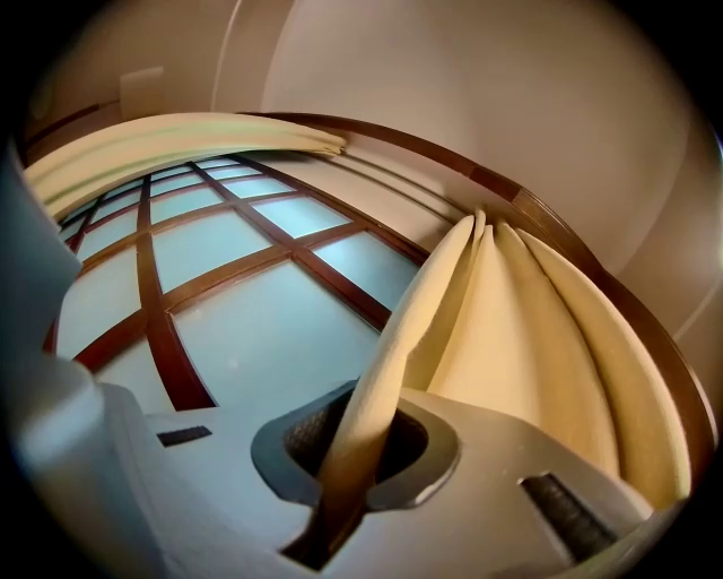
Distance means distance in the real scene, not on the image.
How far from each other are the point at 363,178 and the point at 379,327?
0.88 meters

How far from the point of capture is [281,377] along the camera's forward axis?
171 mm

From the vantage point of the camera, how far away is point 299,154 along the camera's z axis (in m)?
0.95

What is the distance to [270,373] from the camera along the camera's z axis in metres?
0.17

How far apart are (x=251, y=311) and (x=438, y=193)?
83.0 centimetres

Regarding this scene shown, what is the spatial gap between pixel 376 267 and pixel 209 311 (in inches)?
12.38

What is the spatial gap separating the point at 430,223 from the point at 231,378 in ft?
2.89

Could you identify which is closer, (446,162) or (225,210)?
(225,210)

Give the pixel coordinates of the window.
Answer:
(243, 294)

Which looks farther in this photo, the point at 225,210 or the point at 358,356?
the point at 225,210

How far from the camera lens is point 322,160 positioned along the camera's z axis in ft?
2.95

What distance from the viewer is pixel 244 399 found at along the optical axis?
0.14 m

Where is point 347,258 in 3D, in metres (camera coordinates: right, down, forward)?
(-0.037, -0.068, 0.361)

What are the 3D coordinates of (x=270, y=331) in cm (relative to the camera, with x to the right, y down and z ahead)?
(-12.3, 5.5, 20.3)

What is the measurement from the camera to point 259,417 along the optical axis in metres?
0.13

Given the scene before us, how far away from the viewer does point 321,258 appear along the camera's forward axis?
1.088ft

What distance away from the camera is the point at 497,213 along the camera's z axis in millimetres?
505

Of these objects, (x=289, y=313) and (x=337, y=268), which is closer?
(x=289, y=313)
